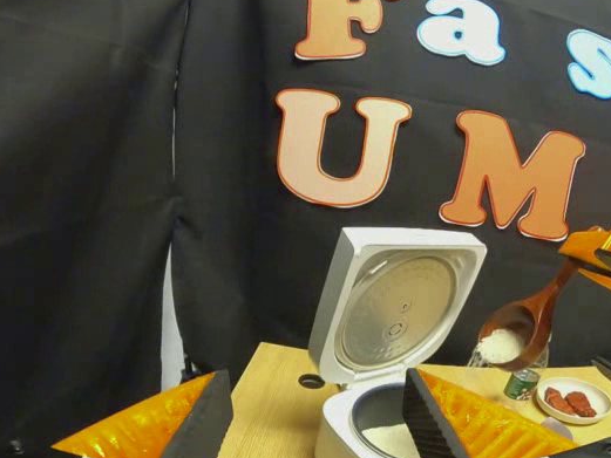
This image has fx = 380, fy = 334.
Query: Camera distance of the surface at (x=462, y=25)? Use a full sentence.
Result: The surface at (x=462, y=25) appears at a camera distance of 757 millimetres.
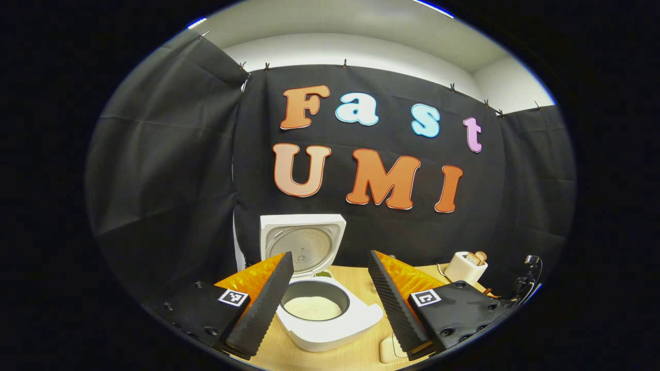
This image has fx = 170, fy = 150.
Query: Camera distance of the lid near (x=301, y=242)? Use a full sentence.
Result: The lid near (x=301, y=242) appears at a camera distance of 402 millimetres.
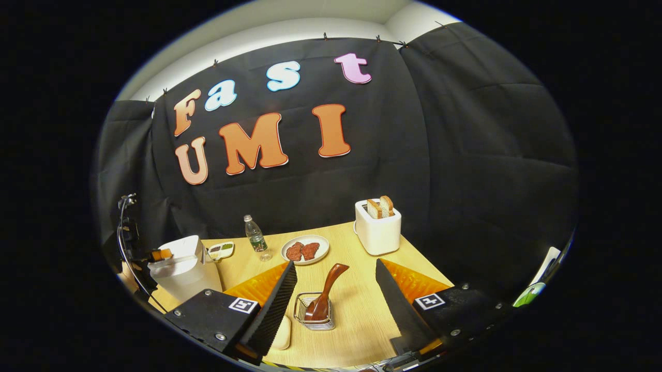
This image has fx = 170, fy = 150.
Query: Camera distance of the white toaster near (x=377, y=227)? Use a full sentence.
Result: The white toaster near (x=377, y=227) appears at a camera distance of 488 millimetres.
